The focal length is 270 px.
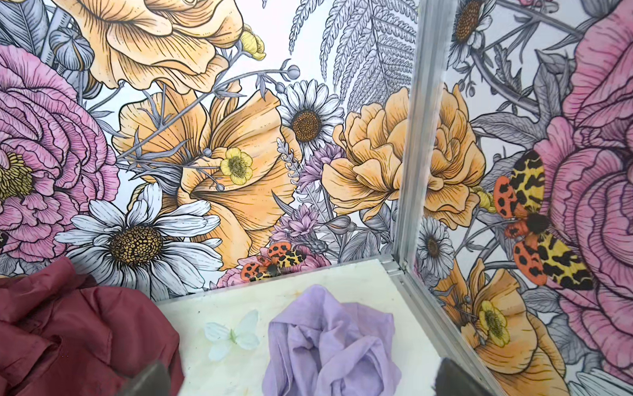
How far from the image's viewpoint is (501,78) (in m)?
0.369

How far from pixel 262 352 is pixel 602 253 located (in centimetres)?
45.2

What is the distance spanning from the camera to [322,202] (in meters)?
0.566

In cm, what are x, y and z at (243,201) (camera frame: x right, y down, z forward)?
(-14.7, 0.9, 52.3)

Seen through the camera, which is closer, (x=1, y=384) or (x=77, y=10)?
(x=1, y=384)

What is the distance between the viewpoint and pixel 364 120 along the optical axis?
51.5cm

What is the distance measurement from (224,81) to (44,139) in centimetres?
29.3

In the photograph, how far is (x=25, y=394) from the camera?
0.267 metres

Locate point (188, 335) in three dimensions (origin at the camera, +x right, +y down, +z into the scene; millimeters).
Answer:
(-241, 242, 472)

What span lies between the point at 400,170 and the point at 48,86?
0.607 metres

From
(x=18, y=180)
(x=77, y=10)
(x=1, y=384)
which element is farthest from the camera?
(x=18, y=180)

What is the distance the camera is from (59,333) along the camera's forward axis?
0.365m

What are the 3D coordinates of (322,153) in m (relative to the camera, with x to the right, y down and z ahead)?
(0.009, -0.076, 0.522)

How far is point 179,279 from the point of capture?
561 mm

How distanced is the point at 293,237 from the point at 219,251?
0.525 ft

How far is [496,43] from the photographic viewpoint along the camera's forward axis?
1.217 ft

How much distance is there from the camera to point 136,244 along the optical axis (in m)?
0.507

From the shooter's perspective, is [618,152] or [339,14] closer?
[618,152]

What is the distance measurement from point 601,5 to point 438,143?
25.3cm

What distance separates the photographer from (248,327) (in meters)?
0.482

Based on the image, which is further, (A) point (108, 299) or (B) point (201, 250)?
(B) point (201, 250)

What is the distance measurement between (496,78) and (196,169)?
1.546ft

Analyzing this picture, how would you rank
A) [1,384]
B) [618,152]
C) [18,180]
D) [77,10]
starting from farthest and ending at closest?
1. [18,180]
2. [77,10]
3. [1,384]
4. [618,152]
